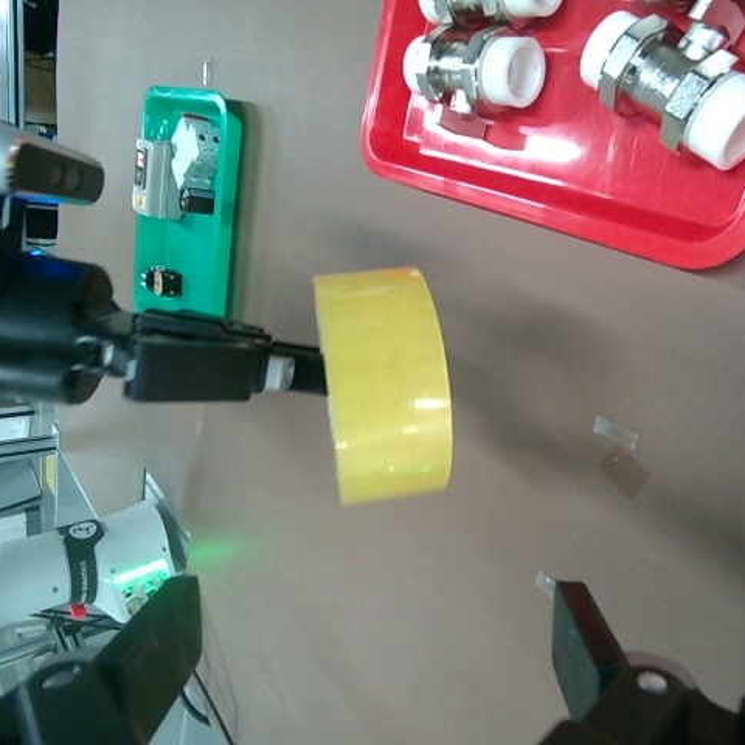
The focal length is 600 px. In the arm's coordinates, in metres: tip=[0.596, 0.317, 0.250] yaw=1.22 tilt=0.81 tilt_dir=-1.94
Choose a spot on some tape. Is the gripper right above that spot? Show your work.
Tape: at (379, 326)
Where the gripper would land: (725, 444)
Offset right in the image ≈ -0.094 m
Offset up in the image ≈ 0.070 m
Image right, in the arm's axes = (cos(yaw), sin(yaw)) = (cos(1.22), sin(1.22)) = (0.344, 0.939)
Image up, in the arm's axes = (-sin(yaw), cos(yaw)) = (-0.939, 0.344)
Move = offset right × image right + offset up × image up = -0.094 × (0.344, 0.939) + 0.070 × (-0.939, 0.344) = (-0.098, -0.064) m
Target = tip + move = (0.596, 0.317) + (-0.098, -0.064) = (0.498, 0.253) m
Distance to move = √((-0.098)² + (-0.064)²) = 0.117 m
Lined up (within 0.02 m)? 0.117 ≥ 0.02, so no
